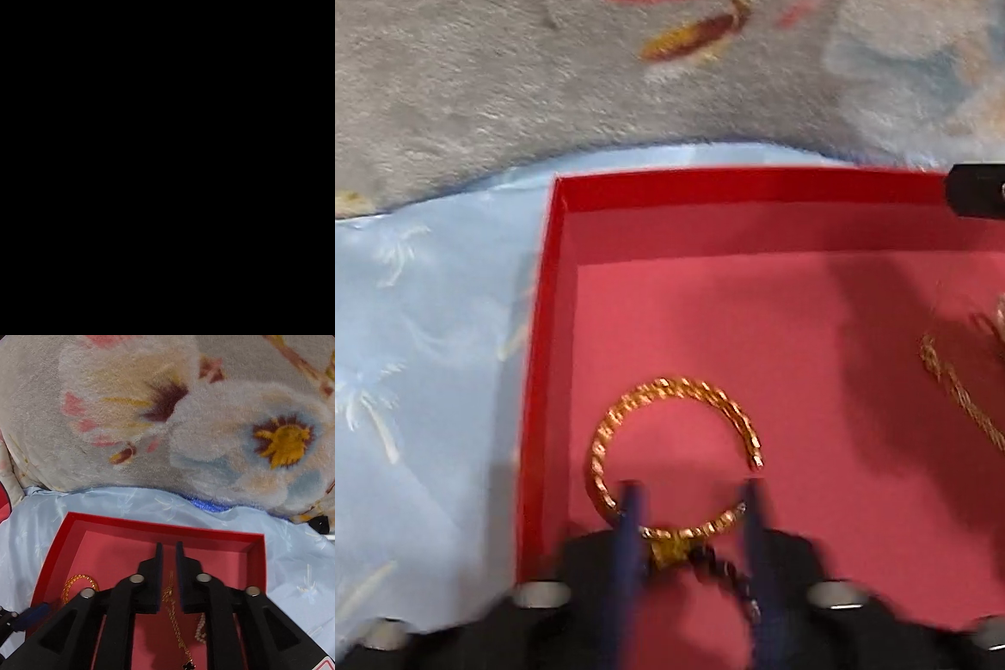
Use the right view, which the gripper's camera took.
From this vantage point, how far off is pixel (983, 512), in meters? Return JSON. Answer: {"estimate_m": 0.161}
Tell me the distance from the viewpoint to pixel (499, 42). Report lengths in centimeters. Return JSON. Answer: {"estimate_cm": 22.8}
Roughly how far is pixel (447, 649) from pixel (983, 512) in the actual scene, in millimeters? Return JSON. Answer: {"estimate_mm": 177}
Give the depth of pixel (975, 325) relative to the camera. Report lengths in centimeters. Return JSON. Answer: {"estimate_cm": 21.0}
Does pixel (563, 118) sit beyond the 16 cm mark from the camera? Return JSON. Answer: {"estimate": true}
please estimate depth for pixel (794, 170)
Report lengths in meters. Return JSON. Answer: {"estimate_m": 0.200}
